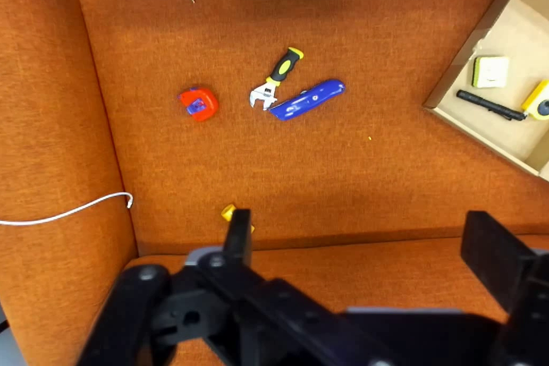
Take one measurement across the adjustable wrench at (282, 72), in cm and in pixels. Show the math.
Physical size ≈ 10.9 cm
Opposite edges: (260, 99), (301, 52)
Apparent size = sqrt((301 - 260)^2 + (99 - 52)^2) = 62 px
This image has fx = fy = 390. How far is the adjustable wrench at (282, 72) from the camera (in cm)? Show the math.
Depth = focal length * physical size / apparent size = 390 * 10.9 / 62 = 68.6 cm
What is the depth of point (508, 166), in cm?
75.6
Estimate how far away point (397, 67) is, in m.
0.70
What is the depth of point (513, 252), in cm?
12.7
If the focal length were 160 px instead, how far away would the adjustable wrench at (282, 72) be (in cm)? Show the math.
Depth = focal length * physical size / apparent size = 160 * 10.9 / 62 = 28.1 cm
